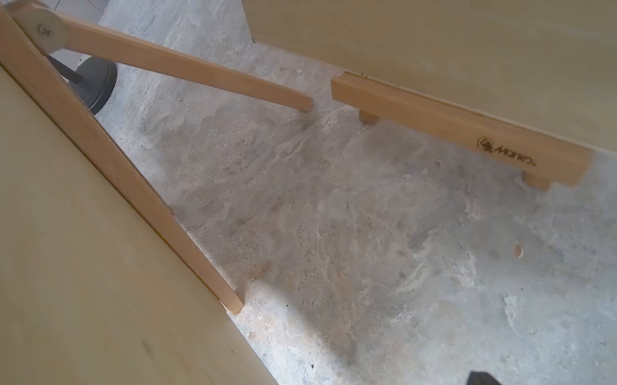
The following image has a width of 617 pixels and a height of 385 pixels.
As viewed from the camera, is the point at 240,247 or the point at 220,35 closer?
the point at 240,247

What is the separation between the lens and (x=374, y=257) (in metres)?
0.267

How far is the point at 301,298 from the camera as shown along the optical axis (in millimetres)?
285

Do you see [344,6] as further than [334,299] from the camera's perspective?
No

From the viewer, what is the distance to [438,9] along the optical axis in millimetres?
193

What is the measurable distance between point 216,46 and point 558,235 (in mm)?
470

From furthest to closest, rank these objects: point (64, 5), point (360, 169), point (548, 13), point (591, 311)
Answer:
1. point (64, 5)
2. point (360, 169)
3. point (591, 311)
4. point (548, 13)

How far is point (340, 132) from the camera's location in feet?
1.070

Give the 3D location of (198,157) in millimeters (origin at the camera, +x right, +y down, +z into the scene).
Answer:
(-142, -41, 409)

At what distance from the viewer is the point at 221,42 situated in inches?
18.29

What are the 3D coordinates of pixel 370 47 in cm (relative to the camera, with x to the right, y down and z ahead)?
(5.1, -10.8, 24.8)

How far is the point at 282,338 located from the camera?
0.280m

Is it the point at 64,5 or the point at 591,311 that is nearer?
the point at 591,311

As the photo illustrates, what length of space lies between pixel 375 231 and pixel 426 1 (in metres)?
0.168

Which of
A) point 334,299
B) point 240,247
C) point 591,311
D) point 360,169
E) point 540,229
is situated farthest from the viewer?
point 240,247

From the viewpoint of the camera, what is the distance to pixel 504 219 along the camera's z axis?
9.11 inches

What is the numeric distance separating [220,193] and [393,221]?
211 mm

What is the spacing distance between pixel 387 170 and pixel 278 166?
0.125m

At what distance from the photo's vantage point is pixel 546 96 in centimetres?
17.8

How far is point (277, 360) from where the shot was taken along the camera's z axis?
0.901 feet

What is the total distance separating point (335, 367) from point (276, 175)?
0.192 meters

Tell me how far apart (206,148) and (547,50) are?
1.186 ft

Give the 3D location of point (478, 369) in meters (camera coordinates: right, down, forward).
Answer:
(0.125, 0.121, 0.207)
